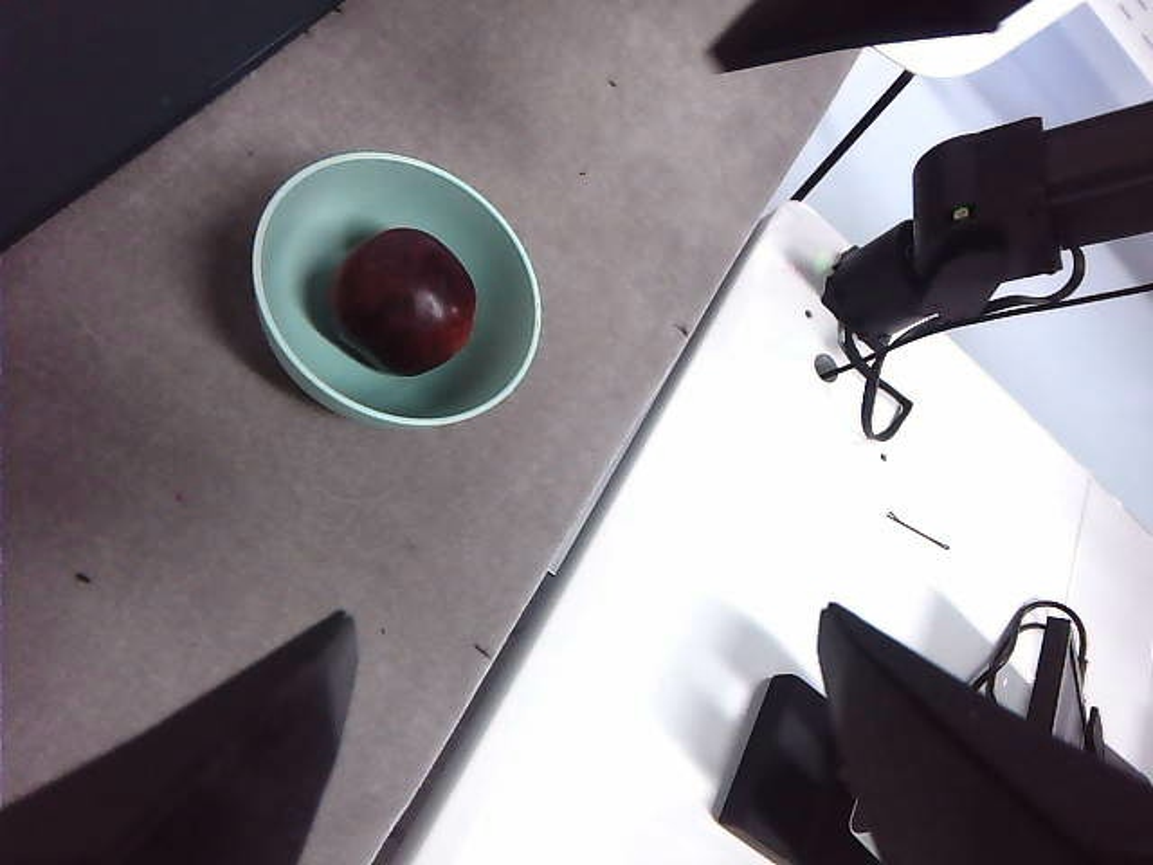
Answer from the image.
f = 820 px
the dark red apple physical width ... 6 cm.
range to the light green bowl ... 36 cm.
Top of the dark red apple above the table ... 6 cm.
